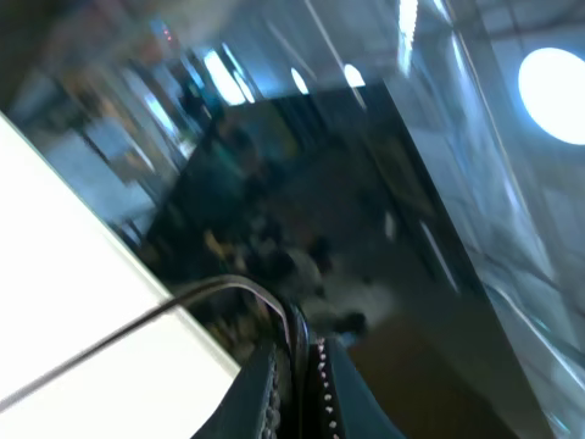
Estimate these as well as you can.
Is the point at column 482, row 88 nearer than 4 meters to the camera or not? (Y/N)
Y
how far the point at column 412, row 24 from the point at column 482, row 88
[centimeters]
Best guess: 57.2 centimeters.
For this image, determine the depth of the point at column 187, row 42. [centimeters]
I'd estimate 248.2 centimeters.
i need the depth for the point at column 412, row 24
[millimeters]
2375 millimeters, roughly.
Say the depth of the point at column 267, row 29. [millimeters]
Looks like 2627 millimeters.
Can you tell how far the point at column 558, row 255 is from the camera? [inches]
Somewhere near 101.4 inches.
